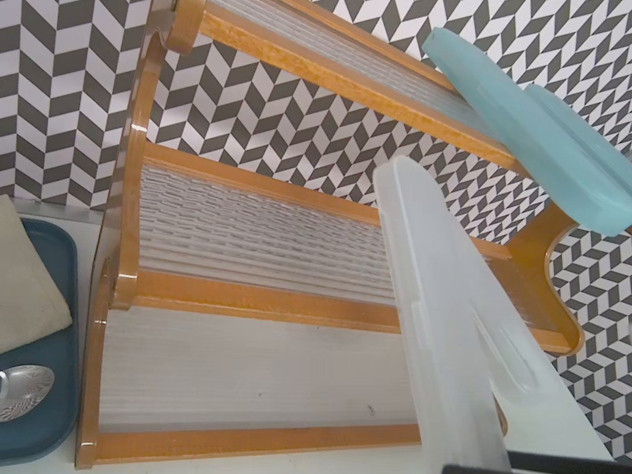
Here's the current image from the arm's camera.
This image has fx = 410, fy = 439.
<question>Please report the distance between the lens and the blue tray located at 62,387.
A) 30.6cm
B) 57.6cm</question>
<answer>A) 30.6cm</answer>
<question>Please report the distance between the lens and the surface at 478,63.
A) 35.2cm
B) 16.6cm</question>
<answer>A) 35.2cm</answer>
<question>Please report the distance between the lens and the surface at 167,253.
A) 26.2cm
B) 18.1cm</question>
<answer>A) 26.2cm</answer>
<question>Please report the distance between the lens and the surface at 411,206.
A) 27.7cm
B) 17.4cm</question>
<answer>A) 27.7cm</answer>
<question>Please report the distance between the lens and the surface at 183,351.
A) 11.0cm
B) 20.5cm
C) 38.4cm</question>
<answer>C) 38.4cm</answer>
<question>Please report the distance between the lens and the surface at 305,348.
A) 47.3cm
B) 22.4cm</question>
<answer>A) 47.3cm</answer>
